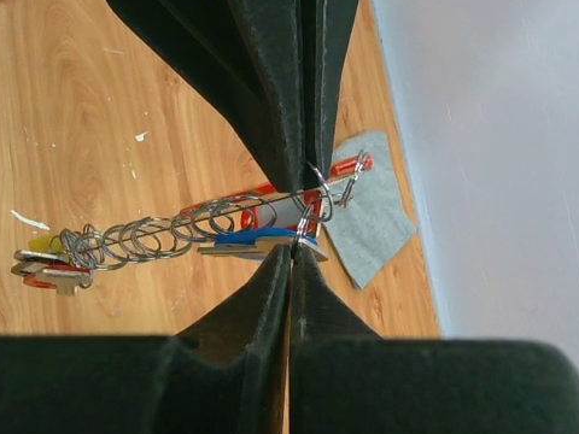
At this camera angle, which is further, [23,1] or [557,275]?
[557,275]

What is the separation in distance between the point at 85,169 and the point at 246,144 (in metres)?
0.361

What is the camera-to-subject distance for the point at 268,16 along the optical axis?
0.092 m

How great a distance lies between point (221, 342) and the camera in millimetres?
77

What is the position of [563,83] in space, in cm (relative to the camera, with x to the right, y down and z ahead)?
(39.2, -19.0, 63.9)

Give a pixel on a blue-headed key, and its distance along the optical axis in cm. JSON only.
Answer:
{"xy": [250, 236], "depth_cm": 15.9}

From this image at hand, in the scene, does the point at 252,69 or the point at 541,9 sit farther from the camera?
the point at 541,9

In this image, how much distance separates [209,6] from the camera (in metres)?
0.113

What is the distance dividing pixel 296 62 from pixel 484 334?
30.69 inches

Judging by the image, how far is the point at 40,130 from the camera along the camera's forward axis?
0.432 m

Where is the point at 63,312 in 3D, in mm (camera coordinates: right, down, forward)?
(-199, 84, 424)

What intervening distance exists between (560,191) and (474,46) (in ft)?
0.863

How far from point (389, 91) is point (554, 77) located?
26.9cm

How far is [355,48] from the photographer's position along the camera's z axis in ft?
2.530

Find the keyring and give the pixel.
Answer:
(344, 168)

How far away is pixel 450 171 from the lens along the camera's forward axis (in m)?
0.782

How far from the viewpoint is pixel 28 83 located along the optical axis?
43.1cm

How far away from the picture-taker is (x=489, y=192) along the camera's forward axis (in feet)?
2.421

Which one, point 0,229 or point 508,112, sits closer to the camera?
point 0,229
